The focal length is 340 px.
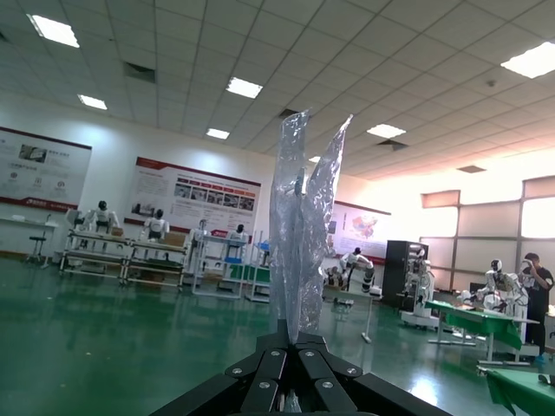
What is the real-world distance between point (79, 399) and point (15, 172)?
6.048 m

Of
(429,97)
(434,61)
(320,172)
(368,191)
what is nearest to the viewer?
(320,172)

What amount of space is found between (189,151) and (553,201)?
279.45 inches

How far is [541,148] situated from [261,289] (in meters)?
5.493

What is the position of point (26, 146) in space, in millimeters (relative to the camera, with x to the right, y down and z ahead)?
(-4831, -1177, 6530)

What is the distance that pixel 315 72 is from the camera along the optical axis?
4.591 m

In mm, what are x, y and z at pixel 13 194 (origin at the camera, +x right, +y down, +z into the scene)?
(-4965, -229, 6376)

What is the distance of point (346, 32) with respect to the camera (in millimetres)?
3651

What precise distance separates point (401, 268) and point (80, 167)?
7.138 meters

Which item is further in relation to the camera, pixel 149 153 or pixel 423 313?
pixel 149 153

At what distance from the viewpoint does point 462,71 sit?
4.005 metres

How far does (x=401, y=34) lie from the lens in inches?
137.58

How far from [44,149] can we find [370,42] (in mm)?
6358

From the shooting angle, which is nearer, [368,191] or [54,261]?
[54,261]

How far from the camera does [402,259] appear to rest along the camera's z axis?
24.928ft

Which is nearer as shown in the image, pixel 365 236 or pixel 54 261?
pixel 54 261

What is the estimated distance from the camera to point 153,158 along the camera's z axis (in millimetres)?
7291

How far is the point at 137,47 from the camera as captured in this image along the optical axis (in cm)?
462.2

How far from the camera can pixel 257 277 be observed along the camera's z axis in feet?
20.558

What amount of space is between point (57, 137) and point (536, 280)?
28.964ft

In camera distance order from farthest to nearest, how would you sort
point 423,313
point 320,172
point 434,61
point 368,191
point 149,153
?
point 368,191 → point 149,153 → point 423,313 → point 434,61 → point 320,172

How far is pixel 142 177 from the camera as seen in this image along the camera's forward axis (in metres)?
7.210

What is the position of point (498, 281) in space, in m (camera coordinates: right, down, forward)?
(3.273, 1.096, 4.943)
